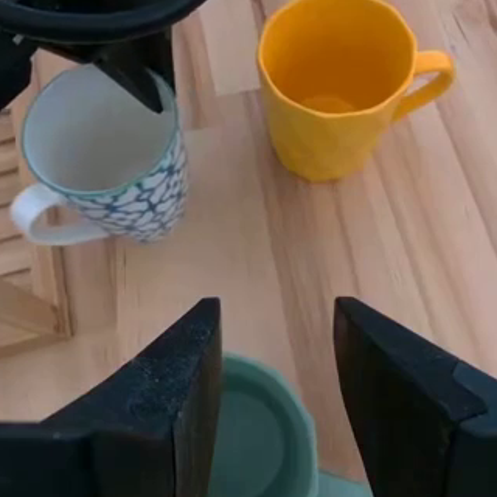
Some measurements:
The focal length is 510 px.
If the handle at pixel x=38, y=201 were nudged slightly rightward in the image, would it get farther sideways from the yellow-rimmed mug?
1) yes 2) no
2

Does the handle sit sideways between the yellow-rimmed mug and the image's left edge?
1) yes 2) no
1

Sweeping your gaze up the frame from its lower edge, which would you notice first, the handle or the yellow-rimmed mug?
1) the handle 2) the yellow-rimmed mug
1

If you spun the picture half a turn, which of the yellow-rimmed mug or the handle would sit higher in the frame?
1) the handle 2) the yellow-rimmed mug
1

